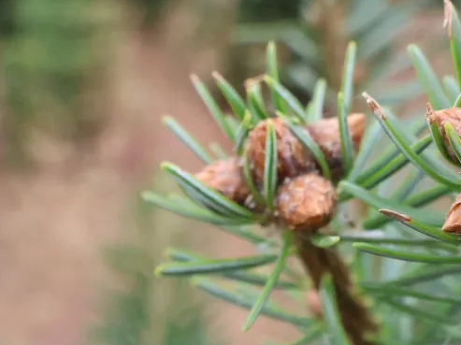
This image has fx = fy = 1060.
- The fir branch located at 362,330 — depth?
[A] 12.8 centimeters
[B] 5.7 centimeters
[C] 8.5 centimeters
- [A]
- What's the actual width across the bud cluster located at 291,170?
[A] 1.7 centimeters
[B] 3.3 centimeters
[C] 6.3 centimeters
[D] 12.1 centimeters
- [A]
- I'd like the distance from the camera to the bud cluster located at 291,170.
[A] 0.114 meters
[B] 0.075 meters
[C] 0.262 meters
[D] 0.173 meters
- [A]
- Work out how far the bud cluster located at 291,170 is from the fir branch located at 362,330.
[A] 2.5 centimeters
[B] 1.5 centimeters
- [A]
